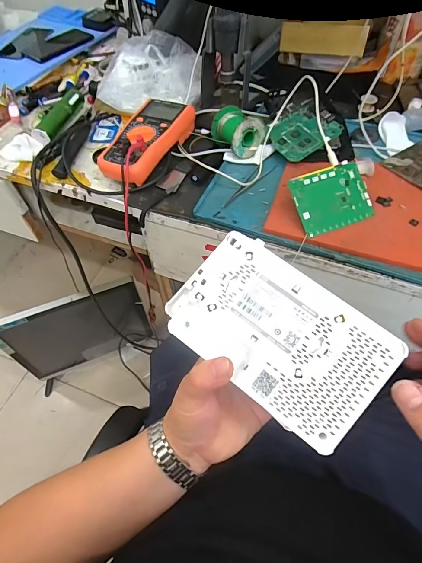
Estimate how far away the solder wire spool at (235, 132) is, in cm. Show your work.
Opposite edges: (214, 116), (259, 145)
Real size across the line of sight ~ 8.7 cm
Apparent size = sqrt((259 - 214)**2 + (145 - 116)**2) = 54 px
Focal length ~ 340 px
Distance from the camera = focal length * real size / apparent size = 340 * 8.7 / 54 = 54.8 cm
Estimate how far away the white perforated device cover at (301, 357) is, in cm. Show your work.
Opposite edges: (195, 270), (369, 404)
Real size across the line of sight ~ 17.9 cm
Apparent size = sqrt((369 - 195)**2 + (404 - 270)**2) = 220 px
Distance from the camera = focal length * real size / apparent size = 340 * 17.9 / 220 = 27.7 cm
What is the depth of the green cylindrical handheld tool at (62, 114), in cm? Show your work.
Opposite edges: (78, 90), (43, 134)
Real size across the line of sight ~ 10.5 cm
Apparent size = sqrt((78 - 43)**2 + (134 - 90)**2) = 56 px
Distance from the camera = focal length * real size / apparent size = 340 * 10.5 / 56 = 63.8 cm
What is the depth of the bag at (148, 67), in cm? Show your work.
Opposite edges: (98, 84), (201, 84)
Real size across the line of sight ~ 19.1 cm
Apparent size = 201 - 98 = 103 px
Distance from the camera = focal length * real size / apparent size = 340 * 19.1 / 103 = 63.0 cm
